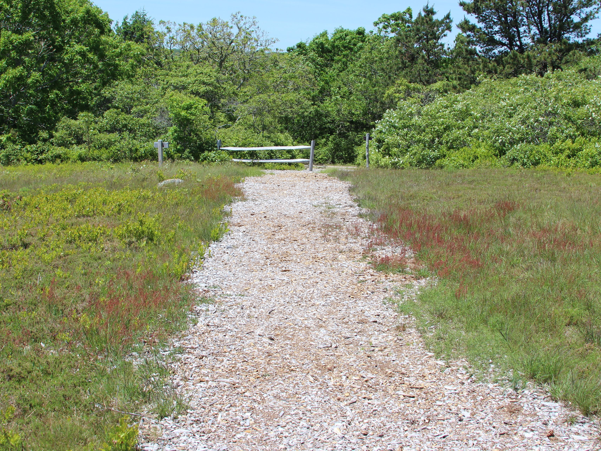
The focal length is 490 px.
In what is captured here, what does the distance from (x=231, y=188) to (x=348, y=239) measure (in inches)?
220

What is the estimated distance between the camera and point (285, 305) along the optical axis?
6.48 meters

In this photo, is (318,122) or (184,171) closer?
(184,171)

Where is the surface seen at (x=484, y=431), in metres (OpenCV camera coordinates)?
(1.49, 1.66, 3.94)

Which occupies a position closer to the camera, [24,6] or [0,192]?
[0,192]

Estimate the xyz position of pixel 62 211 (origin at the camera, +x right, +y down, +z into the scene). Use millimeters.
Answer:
(-5015, -299, 10271)

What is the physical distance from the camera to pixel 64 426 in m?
3.83

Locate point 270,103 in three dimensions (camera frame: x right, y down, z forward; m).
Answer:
(-1.78, -7.11, 28.46)

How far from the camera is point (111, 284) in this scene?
261 inches

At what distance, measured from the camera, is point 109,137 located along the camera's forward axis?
22.6 m

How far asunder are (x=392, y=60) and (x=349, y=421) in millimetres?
33293

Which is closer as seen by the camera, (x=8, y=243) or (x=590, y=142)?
(x=8, y=243)

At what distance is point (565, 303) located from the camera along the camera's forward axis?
622 cm

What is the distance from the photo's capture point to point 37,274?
271 inches

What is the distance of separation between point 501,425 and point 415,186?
11.1m

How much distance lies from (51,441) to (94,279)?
3461 mm

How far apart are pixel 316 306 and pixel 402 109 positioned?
18.1 metres

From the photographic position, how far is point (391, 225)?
10073 millimetres

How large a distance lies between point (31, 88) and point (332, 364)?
83.0ft

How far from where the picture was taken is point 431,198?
12.8 metres

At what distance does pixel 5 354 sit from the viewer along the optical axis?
15.9 feet

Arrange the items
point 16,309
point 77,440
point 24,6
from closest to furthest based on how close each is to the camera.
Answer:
point 77,440 < point 16,309 < point 24,6

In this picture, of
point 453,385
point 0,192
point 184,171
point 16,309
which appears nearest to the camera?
point 453,385
